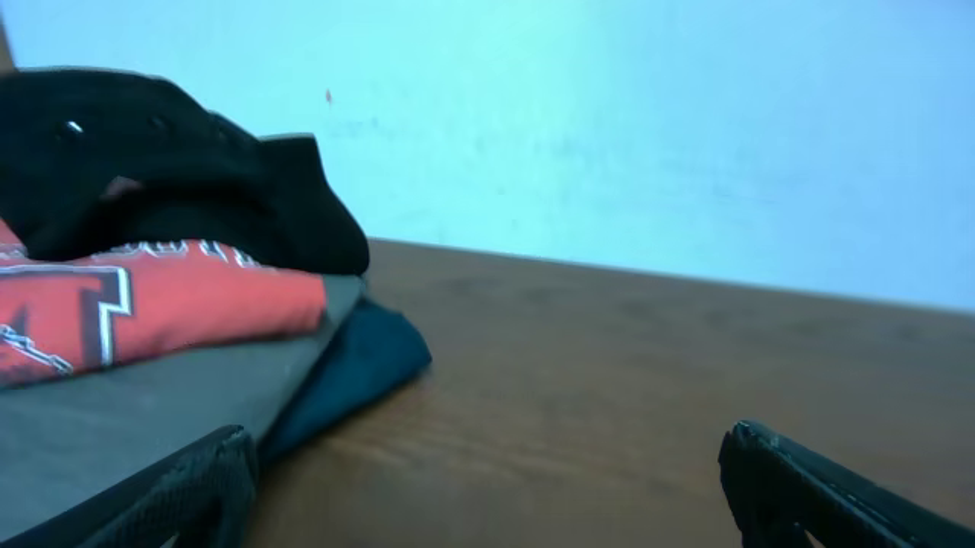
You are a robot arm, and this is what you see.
[request] How far laterally do the gripper fingers have to travel to be aligned with the black fabric @ (99,127)? I need it in cm. Just the number. Positive means right.
[reply] -19.4
[request] In a straight line, how far is the cloth @ (377,355) from the fingertips? I need it in cm. Just the number.
[reply] 26.3
[request] How far to go forward till I'm level with the black fabric @ (99,127)? I need it in cm. Just the number.
[reply] 18.0
[request] Vertically, in the gripper's view, how far is the black fabric @ (99,127) from the jaws' center line? I need it in cm. Just the number. Use signs: + is down.
[reply] -3.1
